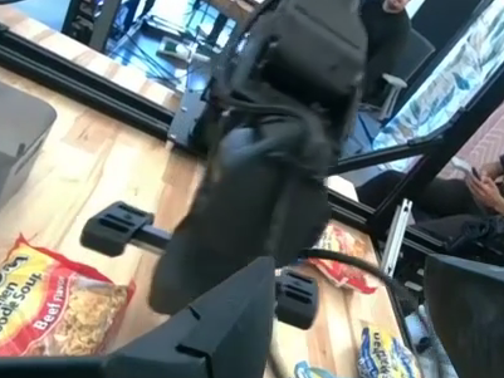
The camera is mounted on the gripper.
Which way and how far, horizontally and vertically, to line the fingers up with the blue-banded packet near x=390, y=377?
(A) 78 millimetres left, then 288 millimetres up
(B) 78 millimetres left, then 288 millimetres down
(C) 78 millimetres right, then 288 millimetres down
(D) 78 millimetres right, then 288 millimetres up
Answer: C
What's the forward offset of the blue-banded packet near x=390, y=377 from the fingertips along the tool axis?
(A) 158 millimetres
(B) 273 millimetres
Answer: B
